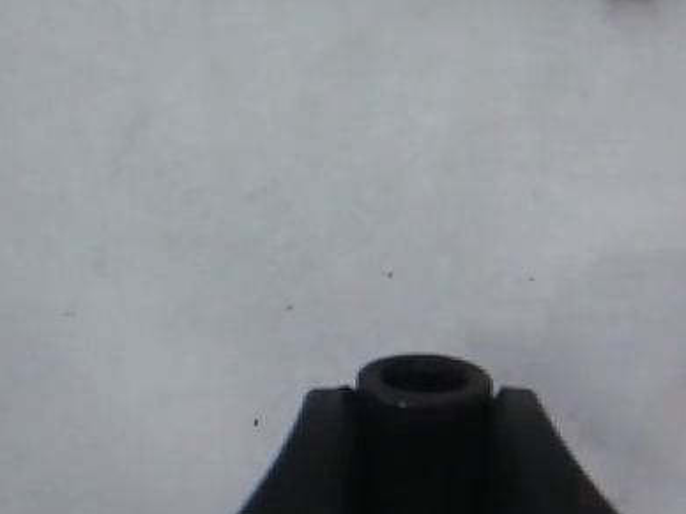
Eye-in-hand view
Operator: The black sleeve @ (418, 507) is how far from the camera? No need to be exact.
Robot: Maybe 0.11 meters.
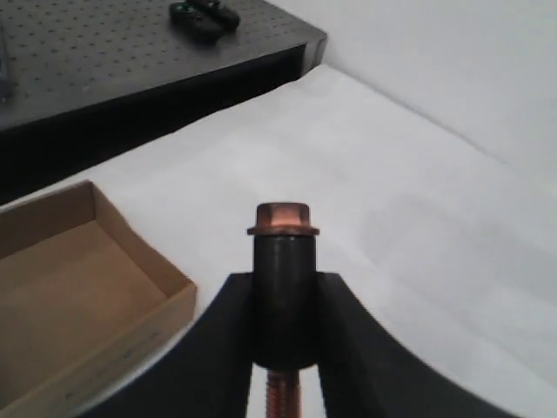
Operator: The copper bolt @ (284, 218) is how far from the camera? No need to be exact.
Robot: Maybe 0.11 meters.
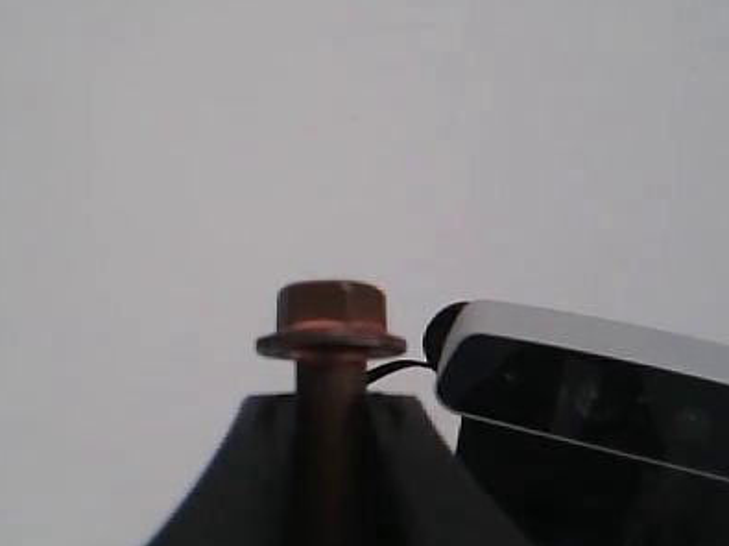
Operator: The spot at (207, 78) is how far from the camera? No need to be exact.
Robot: Maybe 0.71 meters.
